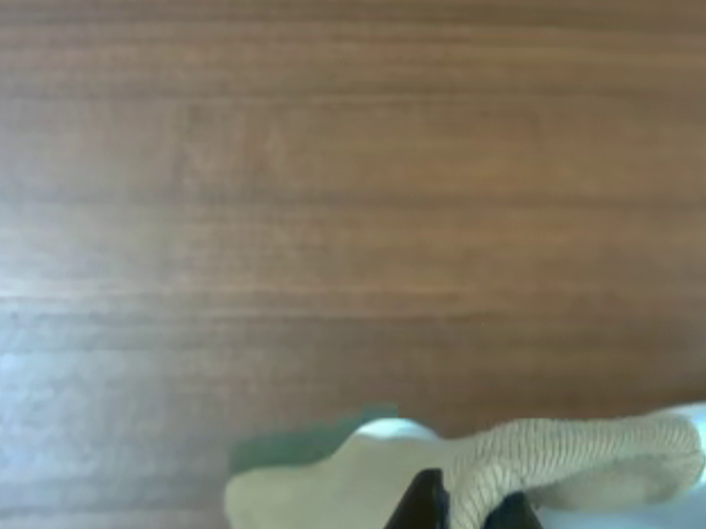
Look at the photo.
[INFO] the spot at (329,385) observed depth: 12.6 in.
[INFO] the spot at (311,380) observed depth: 12.7 in.
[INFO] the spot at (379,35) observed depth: 14.6 in.
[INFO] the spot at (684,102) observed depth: 13.9 in.
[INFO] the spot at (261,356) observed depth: 12.8 in.
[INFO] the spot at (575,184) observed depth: 13.5 in.
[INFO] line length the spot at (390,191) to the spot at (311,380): 3.7 in.
